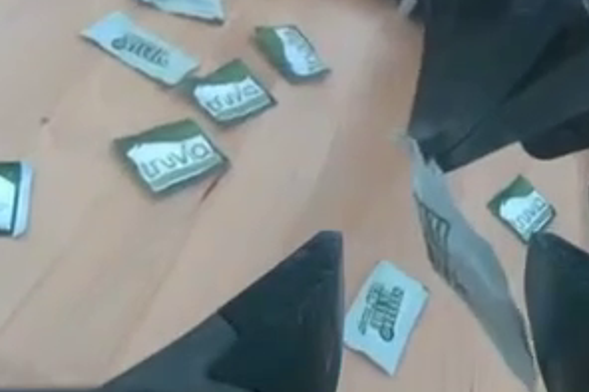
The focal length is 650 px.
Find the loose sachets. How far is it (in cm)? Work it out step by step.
Pixel: (168, 156)
Opposite edges: (129, 170), (210, 143)
Span in pixels = sqrt((210 - 129)^2 + (170 - 143)^2) = 85 px
Real span: about 4.7 cm
Distance from the camera = focal length * real span / span in pixels = 650 * 4.7 / 85 = 35.9 cm
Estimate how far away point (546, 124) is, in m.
0.148
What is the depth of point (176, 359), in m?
0.065
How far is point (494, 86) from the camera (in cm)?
14.9
